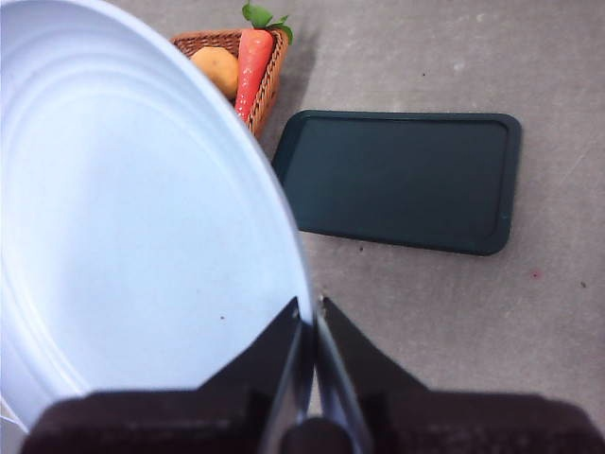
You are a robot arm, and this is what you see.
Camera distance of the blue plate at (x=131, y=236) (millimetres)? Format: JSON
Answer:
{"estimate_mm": 171}
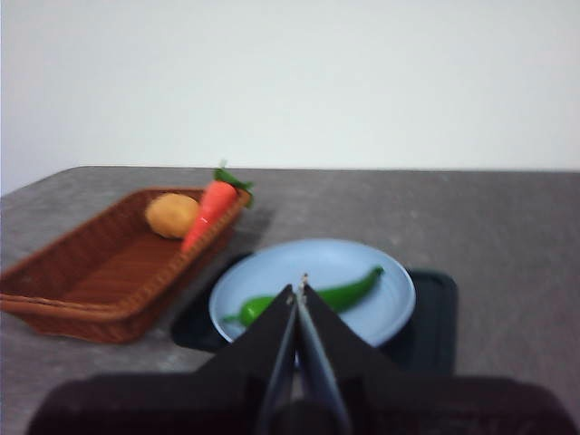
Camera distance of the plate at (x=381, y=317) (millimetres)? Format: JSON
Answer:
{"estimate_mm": 391}
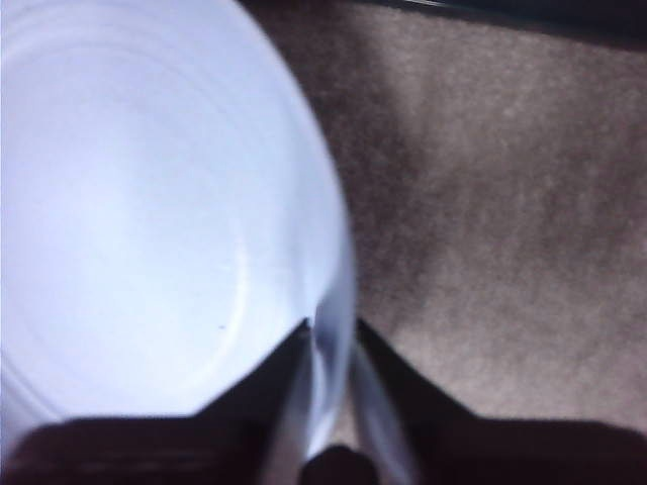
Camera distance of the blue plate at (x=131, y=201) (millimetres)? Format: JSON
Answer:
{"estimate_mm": 143}
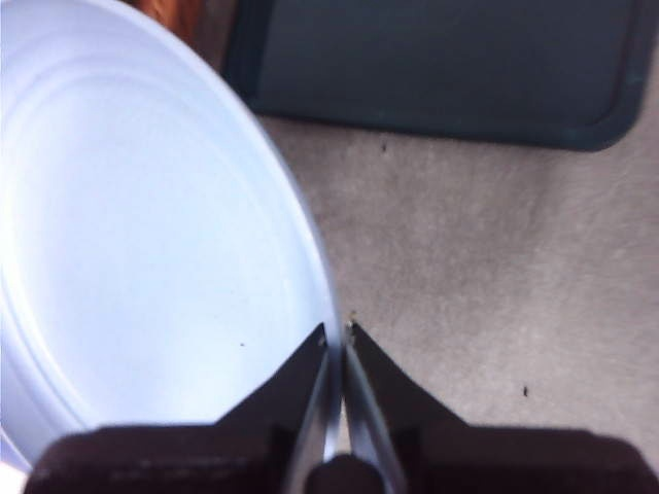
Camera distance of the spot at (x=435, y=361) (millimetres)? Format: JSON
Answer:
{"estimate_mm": 272}
